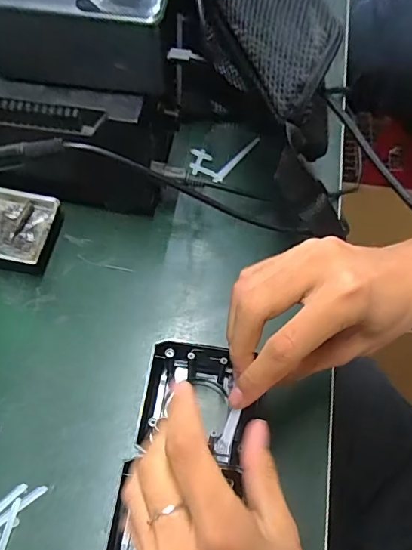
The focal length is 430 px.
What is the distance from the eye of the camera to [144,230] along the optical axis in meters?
0.432

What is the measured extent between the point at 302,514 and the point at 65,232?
31.6cm

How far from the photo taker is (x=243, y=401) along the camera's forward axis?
0.238 meters

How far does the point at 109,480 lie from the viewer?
288 millimetres

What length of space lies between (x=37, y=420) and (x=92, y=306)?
0.106 metres

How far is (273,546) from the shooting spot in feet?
0.563

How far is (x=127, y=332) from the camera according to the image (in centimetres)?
36.5

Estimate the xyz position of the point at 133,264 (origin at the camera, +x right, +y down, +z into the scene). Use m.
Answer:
(-0.064, 0.002, 0.408)

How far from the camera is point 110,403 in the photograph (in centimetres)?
32.6

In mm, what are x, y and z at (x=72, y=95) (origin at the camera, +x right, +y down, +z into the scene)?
(-97, -116, 384)

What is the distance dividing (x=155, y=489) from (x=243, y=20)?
13.47 inches

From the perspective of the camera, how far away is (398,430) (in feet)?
1.571

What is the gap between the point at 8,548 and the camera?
257mm

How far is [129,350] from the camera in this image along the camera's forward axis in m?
0.355

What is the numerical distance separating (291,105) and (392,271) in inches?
6.06

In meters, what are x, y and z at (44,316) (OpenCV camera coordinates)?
(-0.133, 0.043, 0.370)
